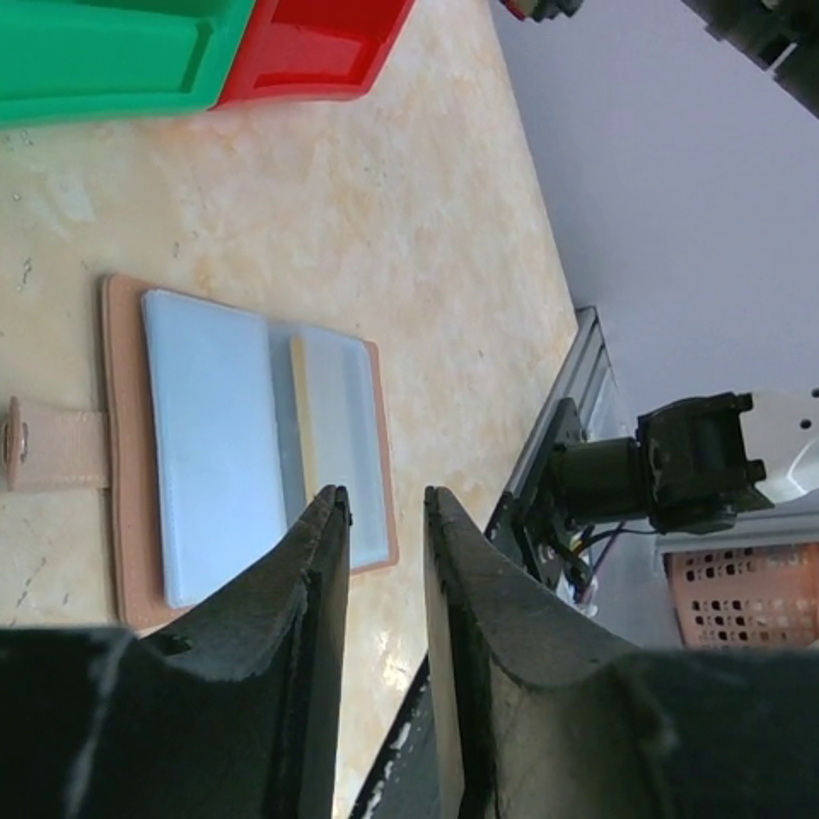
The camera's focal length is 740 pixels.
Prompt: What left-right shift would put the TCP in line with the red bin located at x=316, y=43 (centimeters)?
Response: Left by 2.7 centimeters.

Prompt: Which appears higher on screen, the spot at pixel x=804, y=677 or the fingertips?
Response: The fingertips.

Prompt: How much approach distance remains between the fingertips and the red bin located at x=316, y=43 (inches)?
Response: 7.9 inches.

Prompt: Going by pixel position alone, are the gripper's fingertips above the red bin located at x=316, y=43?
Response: No.

